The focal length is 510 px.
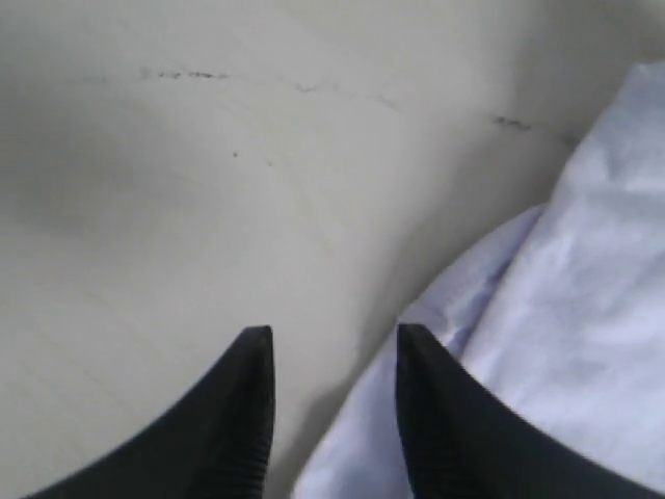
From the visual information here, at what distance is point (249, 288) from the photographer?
161 millimetres

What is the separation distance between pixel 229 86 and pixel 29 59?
0.206 feet

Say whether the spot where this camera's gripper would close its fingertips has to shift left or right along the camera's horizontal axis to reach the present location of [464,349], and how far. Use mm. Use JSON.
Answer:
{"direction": "right", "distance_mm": 38}

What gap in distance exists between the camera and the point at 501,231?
167 millimetres

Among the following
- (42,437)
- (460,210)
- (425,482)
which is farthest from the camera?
(460,210)

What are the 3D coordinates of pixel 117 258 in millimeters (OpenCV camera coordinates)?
(-64, 10, 156)

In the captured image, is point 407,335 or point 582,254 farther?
point 582,254

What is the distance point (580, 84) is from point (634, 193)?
0.06 meters

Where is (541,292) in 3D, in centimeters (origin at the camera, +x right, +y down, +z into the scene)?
(6.4, 2.0, 15.7)

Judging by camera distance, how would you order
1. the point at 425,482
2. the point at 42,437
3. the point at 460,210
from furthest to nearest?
the point at 460,210 → the point at 42,437 → the point at 425,482

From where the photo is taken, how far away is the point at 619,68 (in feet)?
0.68

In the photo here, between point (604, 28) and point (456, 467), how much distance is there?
0.661ft

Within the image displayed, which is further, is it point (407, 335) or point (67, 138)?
point (67, 138)

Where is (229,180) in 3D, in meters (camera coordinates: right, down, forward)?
(-0.033, -0.015, 0.167)

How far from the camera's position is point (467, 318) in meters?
0.15

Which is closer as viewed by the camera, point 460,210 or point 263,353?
point 263,353

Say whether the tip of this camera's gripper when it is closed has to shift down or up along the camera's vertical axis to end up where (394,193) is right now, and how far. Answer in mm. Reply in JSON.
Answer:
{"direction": "up", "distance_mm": 43}

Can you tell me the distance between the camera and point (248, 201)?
0.17 meters

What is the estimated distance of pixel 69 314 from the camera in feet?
0.49

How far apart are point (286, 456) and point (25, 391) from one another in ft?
0.25

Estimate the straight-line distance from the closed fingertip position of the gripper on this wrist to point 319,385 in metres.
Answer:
0.04

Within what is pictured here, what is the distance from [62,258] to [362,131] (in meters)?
0.10

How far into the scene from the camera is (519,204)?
184 millimetres

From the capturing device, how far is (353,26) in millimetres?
189

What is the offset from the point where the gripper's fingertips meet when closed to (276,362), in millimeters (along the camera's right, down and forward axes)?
(-18, 10, 37)

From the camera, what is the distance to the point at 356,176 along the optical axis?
0.575ft

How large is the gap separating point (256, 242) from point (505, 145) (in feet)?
0.32
